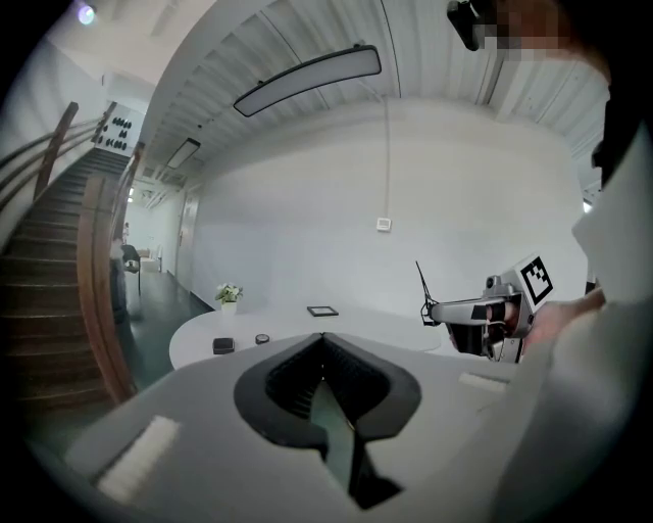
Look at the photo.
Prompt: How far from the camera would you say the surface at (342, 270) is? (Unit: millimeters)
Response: Somewhere near 1130 millimeters.

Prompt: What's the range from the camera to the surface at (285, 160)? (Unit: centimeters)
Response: Estimated at 140.0 centimeters.

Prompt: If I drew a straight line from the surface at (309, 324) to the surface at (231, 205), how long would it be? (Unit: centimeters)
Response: My estimate is 183.6 centimeters.

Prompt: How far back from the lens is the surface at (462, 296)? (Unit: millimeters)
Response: Its depth is about 780 millimeters.

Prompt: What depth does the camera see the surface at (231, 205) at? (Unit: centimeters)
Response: Depth: 174.8 centimeters.

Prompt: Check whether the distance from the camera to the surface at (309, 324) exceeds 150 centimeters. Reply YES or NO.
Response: NO

